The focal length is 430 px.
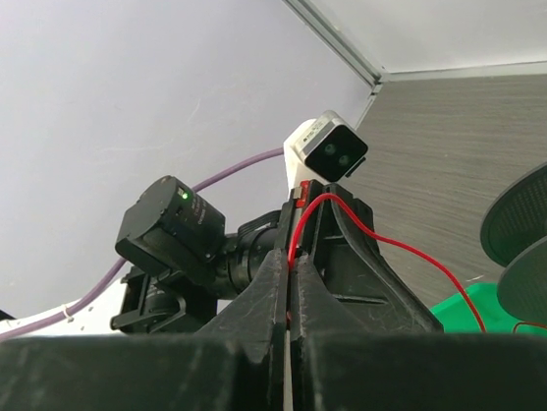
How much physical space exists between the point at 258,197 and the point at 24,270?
468mm

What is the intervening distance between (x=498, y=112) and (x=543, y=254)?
40.6 cm

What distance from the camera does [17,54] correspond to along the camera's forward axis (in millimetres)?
714

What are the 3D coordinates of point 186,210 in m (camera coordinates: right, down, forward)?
(-0.061, 0.004, 0.304)

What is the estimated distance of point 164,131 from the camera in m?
0.837

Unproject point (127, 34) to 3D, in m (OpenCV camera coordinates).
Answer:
(-0.259, -0.303, 0.774)

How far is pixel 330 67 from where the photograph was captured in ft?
3.146

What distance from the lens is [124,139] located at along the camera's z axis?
809mm

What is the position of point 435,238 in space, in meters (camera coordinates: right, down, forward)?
(0.245, 0.050, 0.626)

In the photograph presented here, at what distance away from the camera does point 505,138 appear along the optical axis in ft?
2.015

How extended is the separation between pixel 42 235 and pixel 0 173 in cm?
12.5

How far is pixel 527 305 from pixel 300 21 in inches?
29.12

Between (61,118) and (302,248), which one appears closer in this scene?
(302,248)

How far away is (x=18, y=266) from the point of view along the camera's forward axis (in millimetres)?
779

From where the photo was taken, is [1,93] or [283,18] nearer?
[1,93]

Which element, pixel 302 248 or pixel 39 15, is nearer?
pixel 302 248

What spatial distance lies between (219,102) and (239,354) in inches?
34.10

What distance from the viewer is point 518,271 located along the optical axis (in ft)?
1.105

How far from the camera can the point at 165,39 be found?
803 millimetres

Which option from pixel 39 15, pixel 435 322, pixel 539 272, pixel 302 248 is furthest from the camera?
pixel 39 15

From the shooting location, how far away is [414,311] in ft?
0.753

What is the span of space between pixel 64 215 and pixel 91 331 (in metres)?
0.481

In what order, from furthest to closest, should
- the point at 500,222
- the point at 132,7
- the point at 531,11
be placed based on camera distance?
the point at 132,7, the point at 531,11, the point at 500,222
